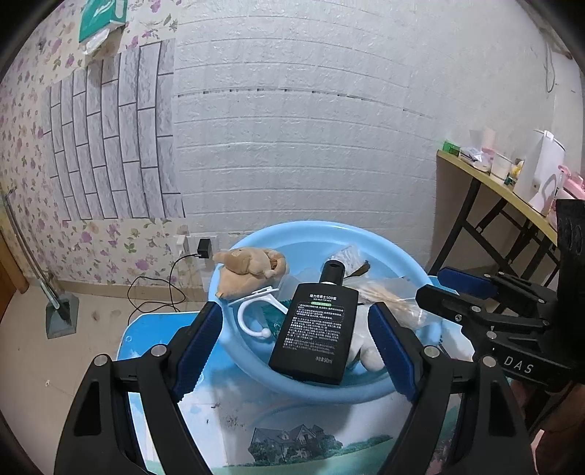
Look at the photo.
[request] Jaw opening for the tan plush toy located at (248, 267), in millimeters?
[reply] About 44 mm across.
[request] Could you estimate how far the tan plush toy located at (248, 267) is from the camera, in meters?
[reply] Roughly 0.207 m.
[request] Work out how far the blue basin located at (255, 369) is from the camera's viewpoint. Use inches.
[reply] The blue basin located at (255, 369) sits about 5.8 in away.
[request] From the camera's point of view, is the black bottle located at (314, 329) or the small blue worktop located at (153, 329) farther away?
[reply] It would be the small blue worktop.
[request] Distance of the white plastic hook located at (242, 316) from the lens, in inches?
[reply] 8.3 in, roughly.
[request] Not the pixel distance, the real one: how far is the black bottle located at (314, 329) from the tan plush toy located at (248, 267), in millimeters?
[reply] Around 84 mm, point to point.
